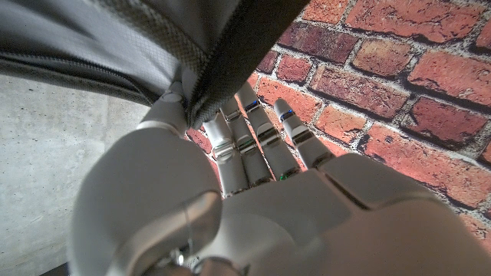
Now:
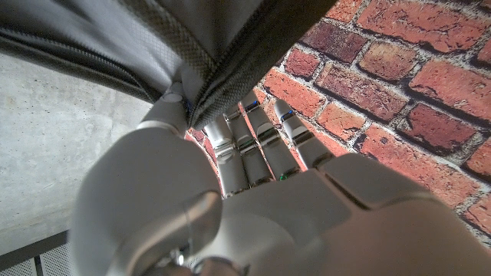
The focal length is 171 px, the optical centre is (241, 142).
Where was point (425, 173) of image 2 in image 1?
[438, 170]
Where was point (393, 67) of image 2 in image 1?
[388, 62]
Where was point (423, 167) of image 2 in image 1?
[436, 164]
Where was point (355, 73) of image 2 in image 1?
[350, 72]
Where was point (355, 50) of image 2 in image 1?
[347, 49]
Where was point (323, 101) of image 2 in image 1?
[319, 105]
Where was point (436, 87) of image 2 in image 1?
[437, 79]
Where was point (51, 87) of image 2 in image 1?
[38, 115]
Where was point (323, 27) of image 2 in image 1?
[311, 30]
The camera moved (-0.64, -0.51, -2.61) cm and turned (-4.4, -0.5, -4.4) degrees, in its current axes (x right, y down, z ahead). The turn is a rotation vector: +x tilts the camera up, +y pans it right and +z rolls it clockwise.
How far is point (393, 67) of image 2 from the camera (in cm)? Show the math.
In image 1: (388, 62)
Lens distortion: small, but non-square pixels can throw off triangulation
Estimated depth: about 34.2 cm
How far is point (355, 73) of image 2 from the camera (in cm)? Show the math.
In image 1: (350, 72)
Lens distortion: small, but non-square pixels can throw off triangulation
Estimated depth: about 37.9 cm
